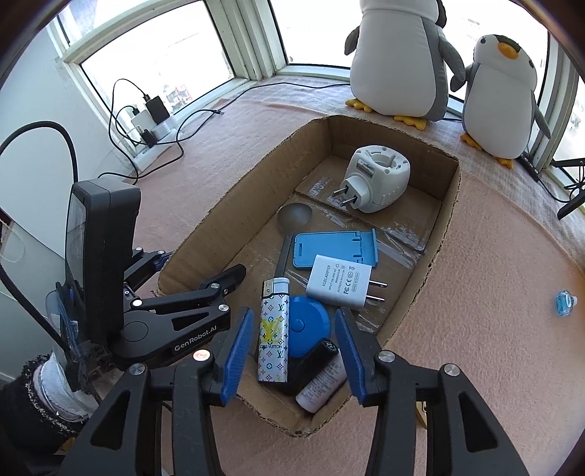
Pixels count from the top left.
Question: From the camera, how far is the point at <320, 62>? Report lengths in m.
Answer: 0.430 meters.

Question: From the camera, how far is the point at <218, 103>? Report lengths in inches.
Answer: 18.3 inches.

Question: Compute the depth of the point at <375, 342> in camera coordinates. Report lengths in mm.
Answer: 85 millimeters.

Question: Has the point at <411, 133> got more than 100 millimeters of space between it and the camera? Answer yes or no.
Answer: Yes.

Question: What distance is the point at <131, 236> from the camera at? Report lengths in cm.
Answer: 9.0 centimeters.

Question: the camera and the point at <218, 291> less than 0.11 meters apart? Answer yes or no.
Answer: No.

